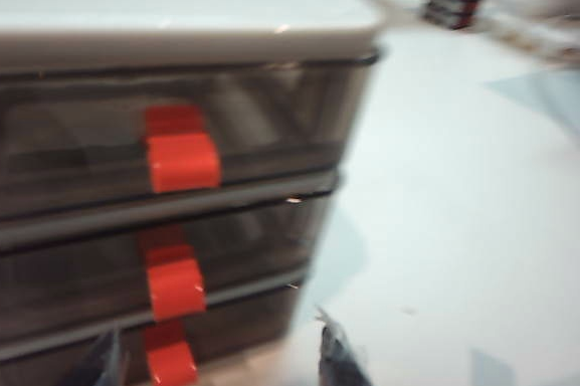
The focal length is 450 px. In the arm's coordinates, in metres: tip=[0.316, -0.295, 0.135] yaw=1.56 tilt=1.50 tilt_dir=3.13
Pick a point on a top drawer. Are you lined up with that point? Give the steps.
Top drawer: pixel (29, 145)
Spot straight below the gripper: below the picture
Error right in the picture ~ -0.052 m
Error up in the picture ~ 0.035 m
Picture right, in the arm's axes = (cos(yaw), sin(yaw)) = (cos(1.56), sin(1.56)) = (0.011, 1.000)
Picture up, in the arm's axes = (-sin(yaw), cos(yaw)) = (-1.000, 0.011)
Move = error right * picture right + error up * picture up = -0.052 * (0.011, 1.000) + 0.035 * (-1.000, 0.011) = (-0.036, -0.052) m
Goal = tip + move = (0.316, -0.295) + (-0.036, -0.052) = (0.280, -0.347) m
Length of the move = sqrt((-0.036)**2 + (-0.052)**2) = 0.063 m
Lined up (within 0.02 m)? 0.063 >= 0.02, so no
